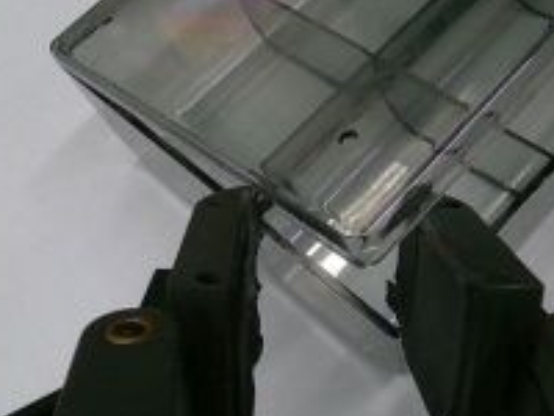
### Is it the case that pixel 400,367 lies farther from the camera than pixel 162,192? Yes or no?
no

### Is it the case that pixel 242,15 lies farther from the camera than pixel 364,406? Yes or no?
yes

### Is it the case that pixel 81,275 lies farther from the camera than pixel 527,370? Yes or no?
yes

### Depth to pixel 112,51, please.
18.0 cm

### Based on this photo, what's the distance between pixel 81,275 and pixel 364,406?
9.6 cm

